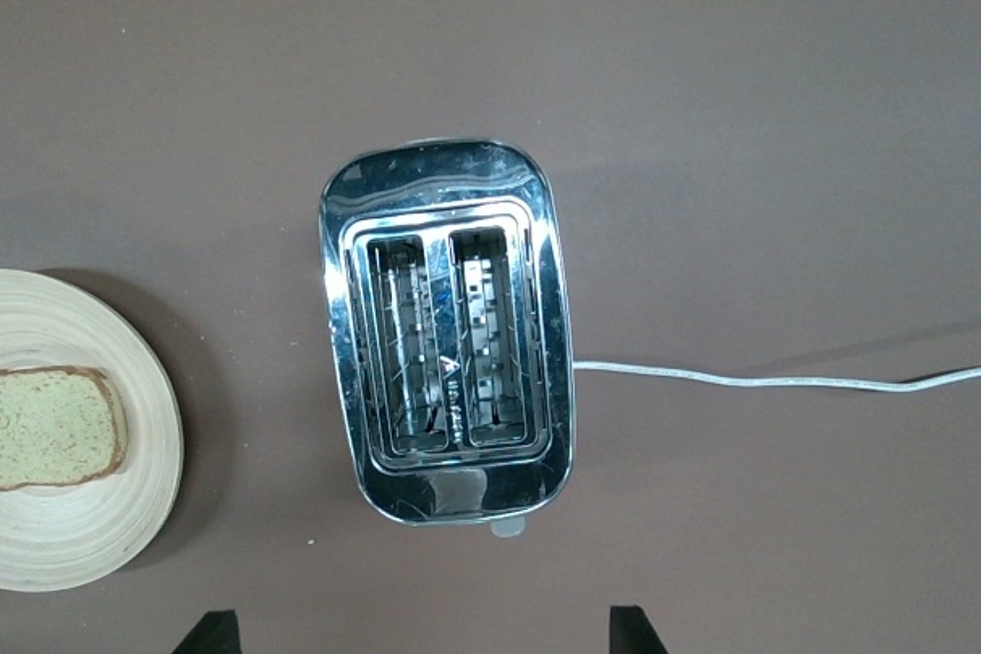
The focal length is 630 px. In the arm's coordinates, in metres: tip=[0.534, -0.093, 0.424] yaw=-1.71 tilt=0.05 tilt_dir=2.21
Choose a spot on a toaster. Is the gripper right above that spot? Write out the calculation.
Toaster: at (445, 374)
Where the gripper would land: (460, 422)
Gap right in the picture ≈ -0.010 m
Gap up in the picture ≈ 0.033 m
Picture right, in the arm's axes = (cos(yaw), sin(yaw)) = (cos(-1.71), sin(-1.71)) = (-0.139, -0.990)
Picture up, in the arm's axes = (-sin(yaw), cos(yaw)) = (0.990, -0.139)
Move = gap right × picture right + gap up × picture up = -0.010 × (-0.139, -0.990) + 0.033 × (0.990, -0.139) = (0.034, 0.005) m
Goal = tip + move = (0.534, -0.093) + (0.034, 0.005) = (0.568, -0.088) m
Distance to move = √(0.034² + 0.005²) = 0.034 m
Lined up (within 0.02 m)? 0.034 ≥ 0.02, so no
